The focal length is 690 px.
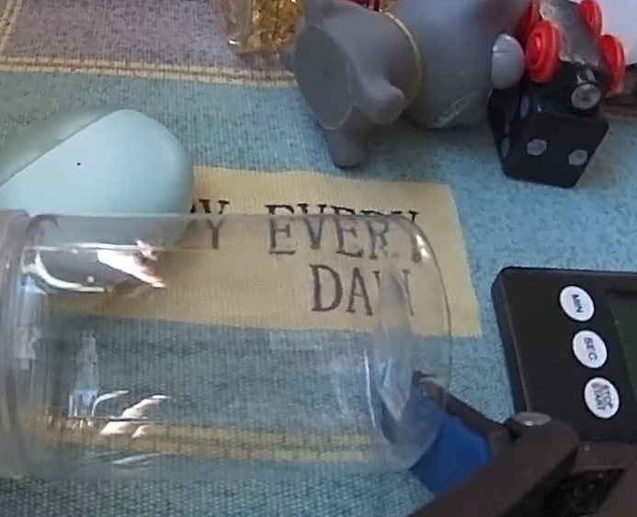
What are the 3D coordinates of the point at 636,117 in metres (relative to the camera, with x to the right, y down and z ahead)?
(0.130, -0.053, 0.250)

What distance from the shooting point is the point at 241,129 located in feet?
0.668

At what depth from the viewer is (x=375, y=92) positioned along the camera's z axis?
0.566 ft

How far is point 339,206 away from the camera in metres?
0.192

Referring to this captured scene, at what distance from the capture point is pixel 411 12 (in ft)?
0.609

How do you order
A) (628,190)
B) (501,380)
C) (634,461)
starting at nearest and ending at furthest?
(634,461) < (501,380) < (628,190)

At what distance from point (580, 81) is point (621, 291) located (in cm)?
6.0

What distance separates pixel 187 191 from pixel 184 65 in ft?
0.223

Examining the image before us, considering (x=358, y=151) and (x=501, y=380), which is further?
(x=358, y=151)

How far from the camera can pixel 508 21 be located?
0.190 meters

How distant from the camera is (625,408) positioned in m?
0.160

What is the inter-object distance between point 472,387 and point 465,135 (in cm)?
9.1

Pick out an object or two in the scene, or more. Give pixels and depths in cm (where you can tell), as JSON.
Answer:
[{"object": "clear plastic jar", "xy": [184, 342]}, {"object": "mint-green case", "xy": [92, 163], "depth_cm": 15.7}]

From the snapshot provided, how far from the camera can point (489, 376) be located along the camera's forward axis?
169mm

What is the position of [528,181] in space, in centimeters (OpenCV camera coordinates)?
(6.9, -2.4, 21.4)

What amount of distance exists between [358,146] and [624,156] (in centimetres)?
11.1

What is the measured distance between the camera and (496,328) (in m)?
0.178

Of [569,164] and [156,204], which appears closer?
[156,204]
